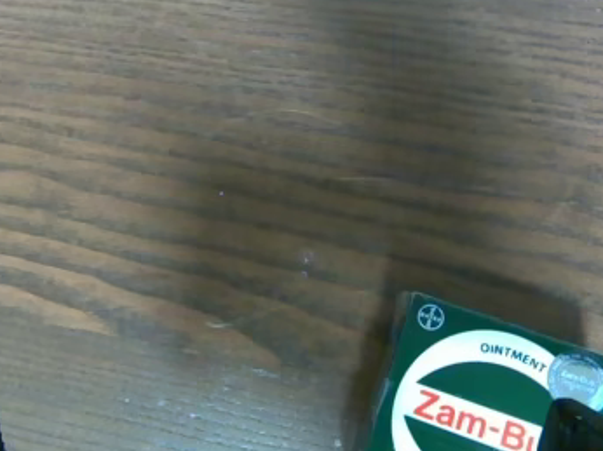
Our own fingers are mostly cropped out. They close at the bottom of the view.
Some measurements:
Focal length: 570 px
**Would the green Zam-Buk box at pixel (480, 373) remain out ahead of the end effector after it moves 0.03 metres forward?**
Yes.

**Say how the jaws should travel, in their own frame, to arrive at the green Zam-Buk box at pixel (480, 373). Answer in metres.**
0.065 metres to the right, 0.035 metres down, 0.057 metres forward.

